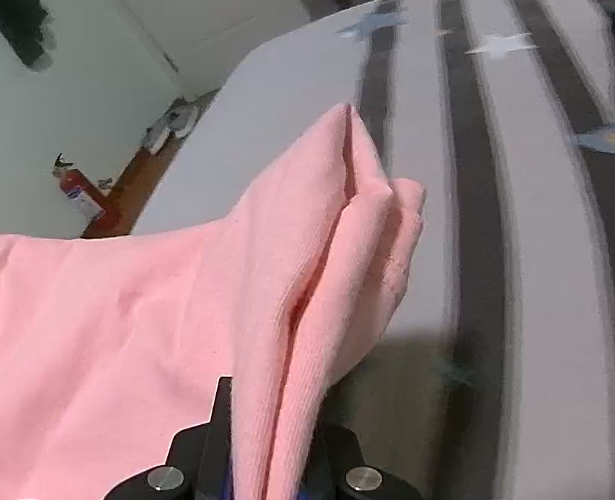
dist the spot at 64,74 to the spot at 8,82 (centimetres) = 28
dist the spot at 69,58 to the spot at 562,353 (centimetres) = 207
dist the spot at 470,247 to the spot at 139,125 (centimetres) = 202
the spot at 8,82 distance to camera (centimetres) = 144
